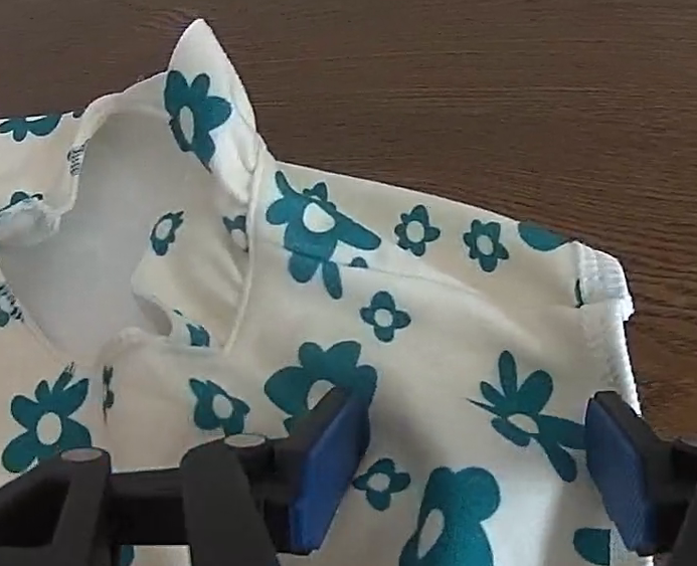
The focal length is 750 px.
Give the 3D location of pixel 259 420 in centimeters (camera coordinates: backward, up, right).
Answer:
(-15.0, -2.8, -1.8)

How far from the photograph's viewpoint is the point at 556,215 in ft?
0.70

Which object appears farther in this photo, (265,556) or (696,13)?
(696,13)

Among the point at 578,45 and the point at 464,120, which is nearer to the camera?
the point at 464,120

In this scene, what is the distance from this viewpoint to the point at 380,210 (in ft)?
0.62

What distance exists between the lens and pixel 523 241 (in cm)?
17.9

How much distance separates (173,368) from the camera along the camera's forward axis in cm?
16.2

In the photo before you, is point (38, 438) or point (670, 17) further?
point (670, 17)

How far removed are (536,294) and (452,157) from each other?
3.28 inches

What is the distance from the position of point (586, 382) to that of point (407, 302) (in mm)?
41

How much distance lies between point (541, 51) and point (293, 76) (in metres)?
0.10

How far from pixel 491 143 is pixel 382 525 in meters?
0.15

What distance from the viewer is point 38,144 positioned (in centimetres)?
25.0

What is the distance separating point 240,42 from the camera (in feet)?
1.00

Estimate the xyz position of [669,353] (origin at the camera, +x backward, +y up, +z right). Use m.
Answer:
(-0.175, -0.019, 0.080)

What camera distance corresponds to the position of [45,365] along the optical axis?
173mm

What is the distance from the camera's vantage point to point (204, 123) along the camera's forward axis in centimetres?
17.6

